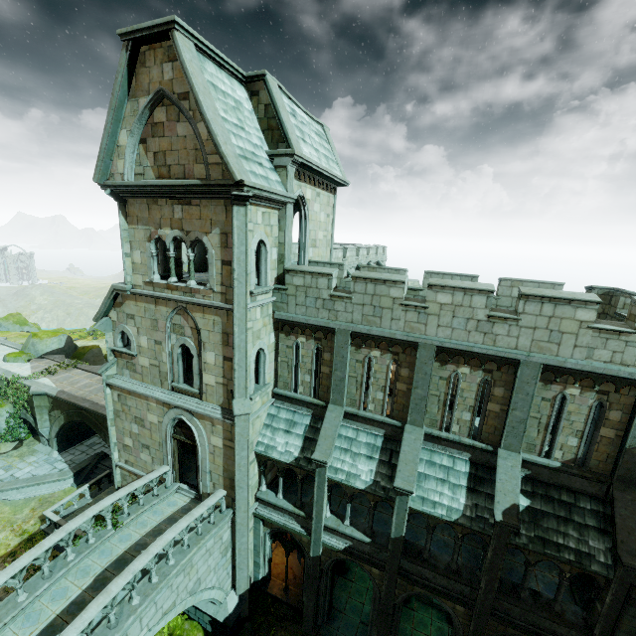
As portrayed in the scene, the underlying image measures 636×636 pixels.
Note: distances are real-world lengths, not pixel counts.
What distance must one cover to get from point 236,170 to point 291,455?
11102 mm

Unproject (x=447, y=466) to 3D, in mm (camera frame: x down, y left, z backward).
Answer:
(5530, -4827, -11836)

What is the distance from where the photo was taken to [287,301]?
1331cm

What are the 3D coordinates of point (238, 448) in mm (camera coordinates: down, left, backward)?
(5159, 3119, -12555)

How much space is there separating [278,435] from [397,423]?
5.17 m

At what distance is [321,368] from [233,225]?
6726mm

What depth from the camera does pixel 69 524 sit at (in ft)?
34.9

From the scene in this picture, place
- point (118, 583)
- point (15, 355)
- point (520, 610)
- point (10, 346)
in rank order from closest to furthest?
point (118, 583)
point (520, 610)
point (15, 355)
point (10, 346)

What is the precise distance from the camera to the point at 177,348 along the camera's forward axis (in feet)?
43.5

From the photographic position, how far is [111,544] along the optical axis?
11.6m

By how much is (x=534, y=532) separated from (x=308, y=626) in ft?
36.4

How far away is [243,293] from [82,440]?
76.0ft

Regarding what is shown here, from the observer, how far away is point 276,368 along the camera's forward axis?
14.8 meters

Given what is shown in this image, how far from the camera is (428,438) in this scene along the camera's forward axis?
12320mm

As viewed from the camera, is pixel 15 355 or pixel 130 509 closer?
pixel 130 509

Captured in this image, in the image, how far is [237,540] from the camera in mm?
13609

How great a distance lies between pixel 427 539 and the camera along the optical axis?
39.3ft

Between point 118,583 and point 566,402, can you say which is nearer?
point 118,583

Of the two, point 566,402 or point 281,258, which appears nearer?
point 566,402

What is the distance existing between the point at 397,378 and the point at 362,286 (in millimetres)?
3819

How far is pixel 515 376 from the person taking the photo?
420 inches

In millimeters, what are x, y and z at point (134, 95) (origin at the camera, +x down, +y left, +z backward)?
(-7672, 6333, -10984)

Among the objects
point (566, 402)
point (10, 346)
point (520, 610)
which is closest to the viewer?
point (566, 402)
